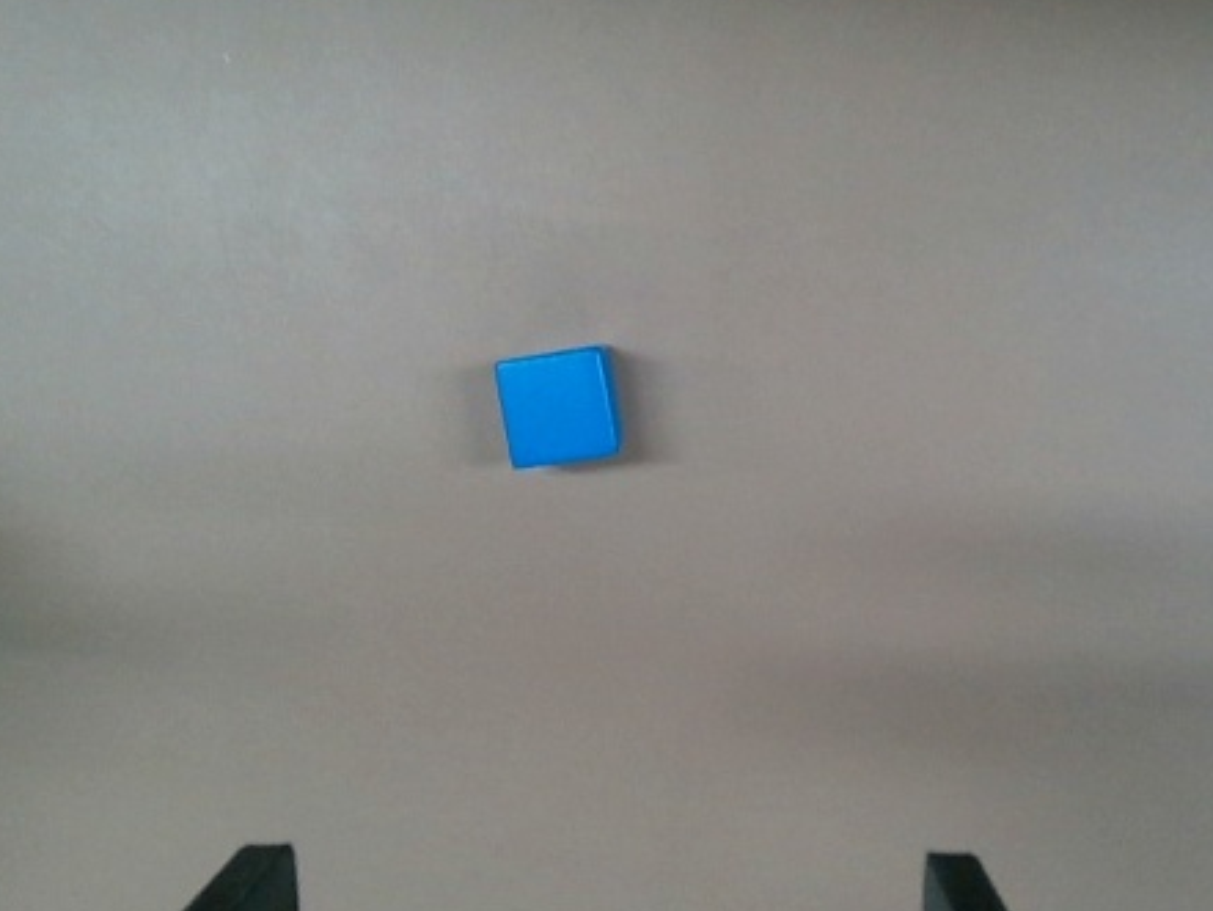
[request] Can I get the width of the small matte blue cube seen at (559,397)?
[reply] 5.1 centimetres
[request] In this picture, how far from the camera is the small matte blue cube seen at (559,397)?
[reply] 48.1 centimetres
